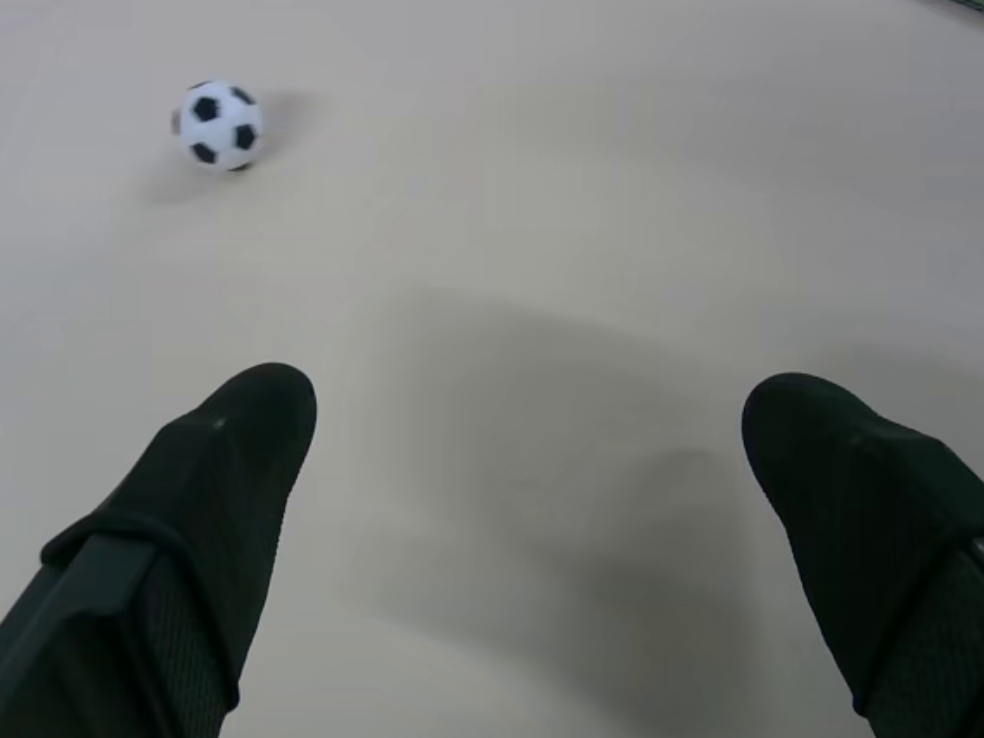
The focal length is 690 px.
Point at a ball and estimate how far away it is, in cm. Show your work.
Location: (217, 123)
Endpoints: (220, 80), (220, 170)
Apparent span = 170 − 80 = 90 px
True span ≈ 2.6 cm
Distance from the camera = focal length × true span ÷ apparent span = 690 × 2.6 ÷ 90 = 19.9 cm
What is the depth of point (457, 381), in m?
0.14
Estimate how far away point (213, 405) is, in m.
0.08
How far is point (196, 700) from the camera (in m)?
0.07
